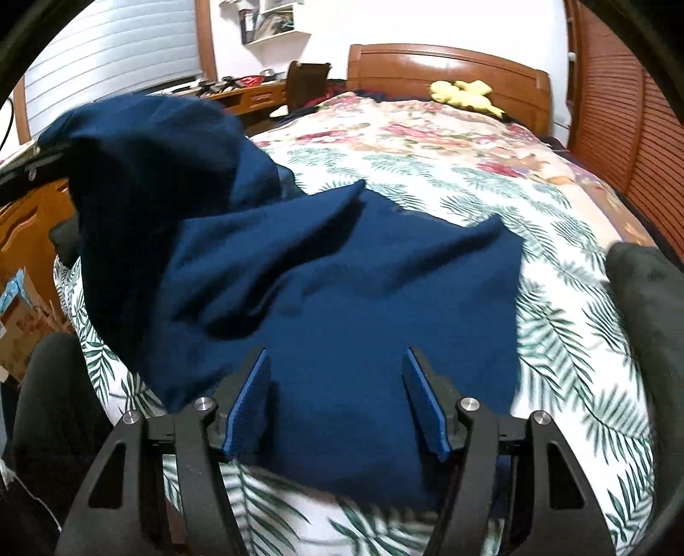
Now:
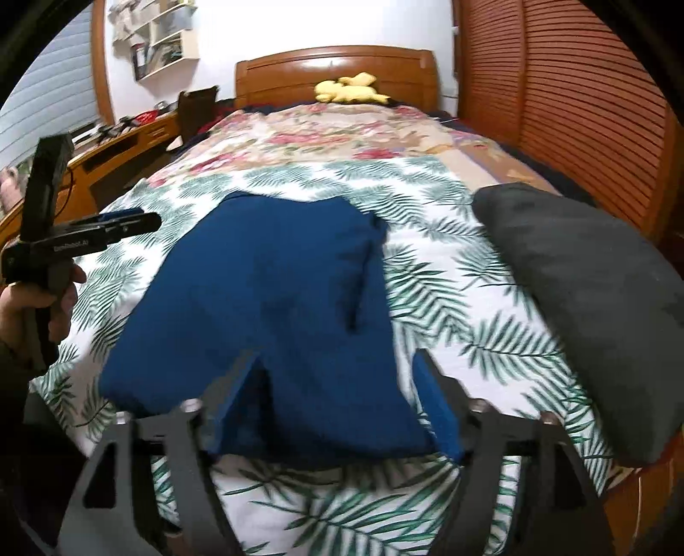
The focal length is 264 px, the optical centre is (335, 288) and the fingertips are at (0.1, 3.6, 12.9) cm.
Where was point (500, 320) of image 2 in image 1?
[616, 394]
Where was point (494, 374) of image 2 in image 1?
[603, 450]
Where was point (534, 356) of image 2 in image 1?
[634, 438]
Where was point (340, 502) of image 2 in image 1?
out of view
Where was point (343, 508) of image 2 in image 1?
out of view
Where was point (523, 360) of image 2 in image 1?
[625, 441]
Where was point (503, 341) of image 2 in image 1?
[615, 417]
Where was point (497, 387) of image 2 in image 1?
[603, 465]
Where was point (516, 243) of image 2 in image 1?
[643, 313]
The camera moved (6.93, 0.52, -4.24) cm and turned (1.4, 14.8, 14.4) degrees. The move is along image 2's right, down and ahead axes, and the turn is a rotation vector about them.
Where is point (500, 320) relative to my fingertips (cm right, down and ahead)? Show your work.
Same point in image 1: (616, 394)
Lens distortion: too large to triangulate
Depth by eye ~ 21.5 cm
Right of the camera ~ 15.8 cm
Down from the camera ~ 3.0 cm
Offset = (right, down, depth) - fingertips = (15.8, 3.0, 21.5) - (0.1, 3.6, 12.9) = (15.7, -0.6, 8.6) cm
Between the fingers? no
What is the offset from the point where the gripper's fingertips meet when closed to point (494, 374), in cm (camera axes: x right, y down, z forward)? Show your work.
Same point in image 1: (603, 450)
Lens distortion: too large to triangulate
Depth by eye ~ 17.9 cm
Right of the camera ~ 13.1 cm
Down from the camera ~ 7.0 cm
Offset = (right, down, depth) - fingertips = (13.1, 7.0, 17.9) - (0.1, 3.6, 12.9) = (13.0, 3.4, 5.0) cm
Between the fingers? no
